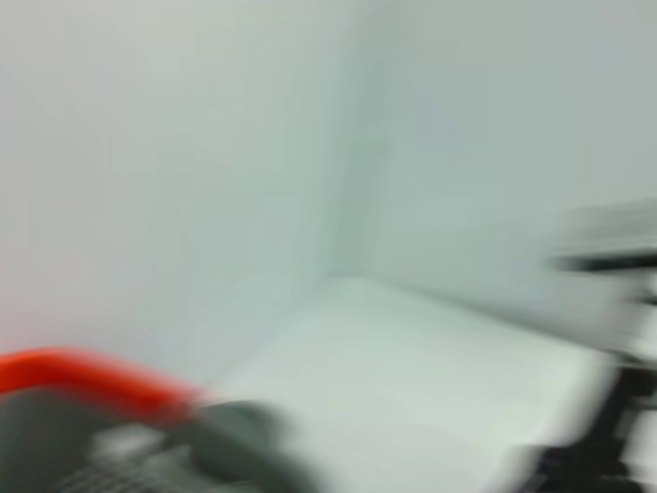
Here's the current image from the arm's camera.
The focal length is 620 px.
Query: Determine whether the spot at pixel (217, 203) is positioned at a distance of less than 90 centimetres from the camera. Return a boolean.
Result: True
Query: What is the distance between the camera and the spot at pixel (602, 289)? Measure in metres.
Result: Around 0.80 metres
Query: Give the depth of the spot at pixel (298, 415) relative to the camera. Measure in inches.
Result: Around 26 inches
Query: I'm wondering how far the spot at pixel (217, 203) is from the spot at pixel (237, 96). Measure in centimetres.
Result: Around 10 centimetres
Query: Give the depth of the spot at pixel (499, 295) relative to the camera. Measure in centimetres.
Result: Around 86 centimetres
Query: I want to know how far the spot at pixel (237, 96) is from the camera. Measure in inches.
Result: Around 22 inches
